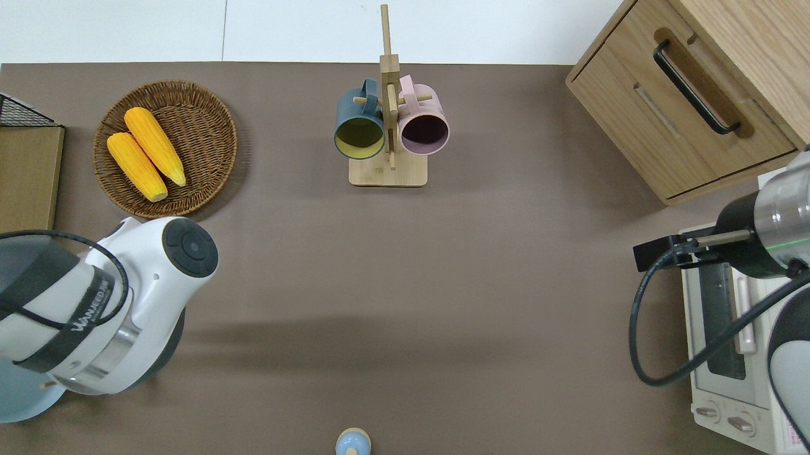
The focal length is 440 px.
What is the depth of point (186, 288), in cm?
44.1
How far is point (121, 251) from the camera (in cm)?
44.2
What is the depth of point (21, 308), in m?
0.346
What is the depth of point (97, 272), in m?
0.407
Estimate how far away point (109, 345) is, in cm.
39.2
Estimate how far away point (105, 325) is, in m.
0.390
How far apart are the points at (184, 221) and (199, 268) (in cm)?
5.4
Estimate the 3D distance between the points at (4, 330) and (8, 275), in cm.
4.2
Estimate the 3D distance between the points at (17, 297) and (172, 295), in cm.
11.6
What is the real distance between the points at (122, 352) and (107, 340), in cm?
1.7
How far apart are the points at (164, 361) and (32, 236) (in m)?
0.163
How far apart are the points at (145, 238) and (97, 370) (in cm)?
12.5
